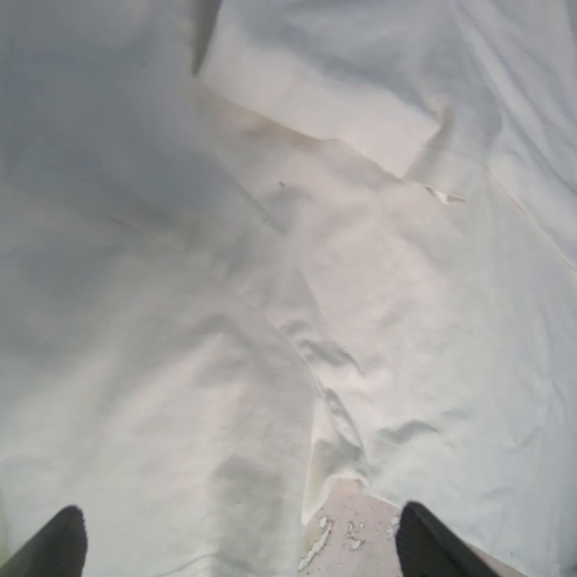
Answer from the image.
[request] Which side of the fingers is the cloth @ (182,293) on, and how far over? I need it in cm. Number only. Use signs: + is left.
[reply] +2.4
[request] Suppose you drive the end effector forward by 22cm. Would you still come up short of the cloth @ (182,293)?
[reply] No
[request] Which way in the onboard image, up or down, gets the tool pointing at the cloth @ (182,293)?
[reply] up
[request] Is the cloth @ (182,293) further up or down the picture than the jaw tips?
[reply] Up
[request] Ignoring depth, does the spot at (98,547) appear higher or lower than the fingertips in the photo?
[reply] Lower
